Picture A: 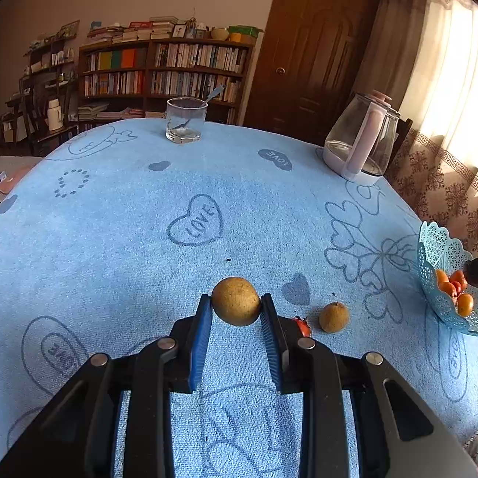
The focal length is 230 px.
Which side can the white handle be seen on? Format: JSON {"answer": "right"}
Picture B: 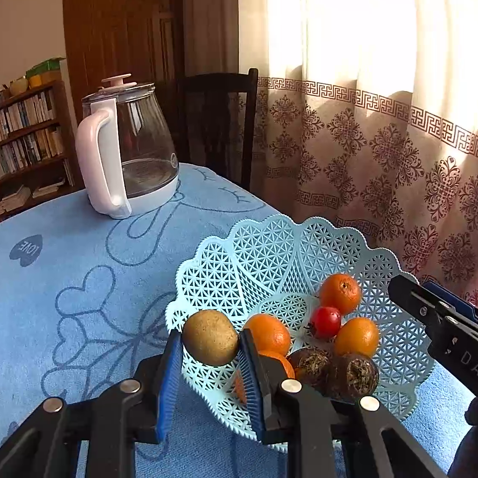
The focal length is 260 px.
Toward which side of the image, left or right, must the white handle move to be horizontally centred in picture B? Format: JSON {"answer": "right"}
